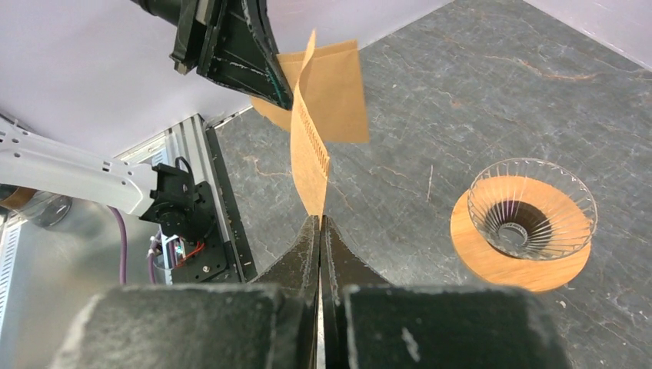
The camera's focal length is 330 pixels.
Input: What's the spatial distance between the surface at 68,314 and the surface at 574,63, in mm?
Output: about 998 mm
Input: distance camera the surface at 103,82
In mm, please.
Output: about 653 mm
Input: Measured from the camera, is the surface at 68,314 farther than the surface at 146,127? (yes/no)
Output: no
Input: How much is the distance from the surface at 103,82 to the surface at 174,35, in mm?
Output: about 172 mm
